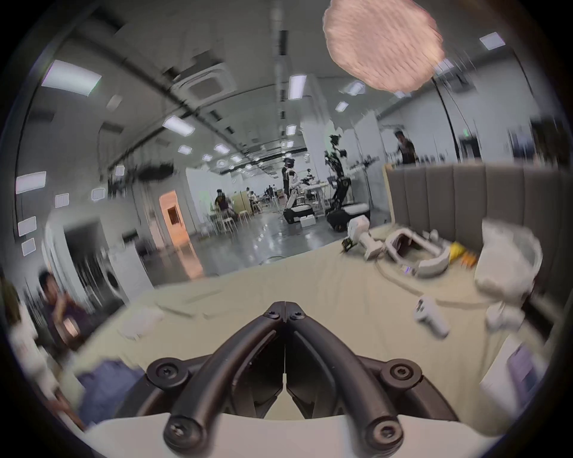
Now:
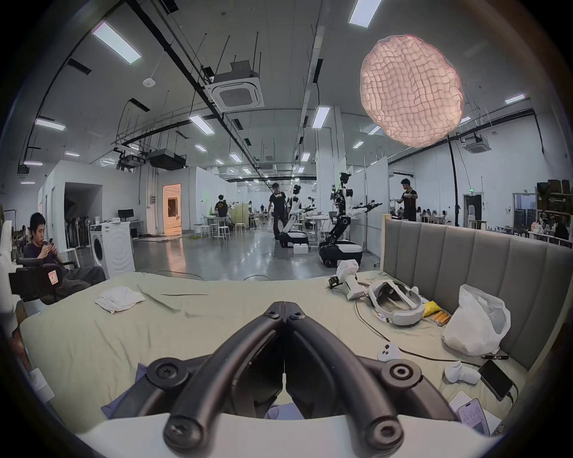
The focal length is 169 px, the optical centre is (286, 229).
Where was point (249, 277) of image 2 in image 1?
[264, 261]
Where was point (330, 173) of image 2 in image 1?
[320, 140]
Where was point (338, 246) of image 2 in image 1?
[344, 209]
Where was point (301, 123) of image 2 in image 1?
[279, 98]
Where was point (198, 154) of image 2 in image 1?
[183, 156]
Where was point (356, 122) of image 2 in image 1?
[334, 85]
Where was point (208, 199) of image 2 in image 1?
[205, 197]
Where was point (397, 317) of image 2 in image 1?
[422, 268]
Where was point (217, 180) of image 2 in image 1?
[209, 176]
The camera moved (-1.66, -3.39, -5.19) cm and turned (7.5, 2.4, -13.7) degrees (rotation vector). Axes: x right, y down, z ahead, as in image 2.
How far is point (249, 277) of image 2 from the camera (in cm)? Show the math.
Same point in image 1: (264, 261)
Lens distortion: small
Without the rotation = (264, 261) rotated by (-7.5, -2.4, 13.7) degrees = (246, 277)
Parallax in x = 246 - 249 = -3 px, too small to triangulate
Depth by eye ≈ 222.2 cm
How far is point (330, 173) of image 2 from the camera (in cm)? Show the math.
Same point in image 1: (320, 140)
Lens distortion: too large to triangulate
Depth by eye ≈ 574.3 cm
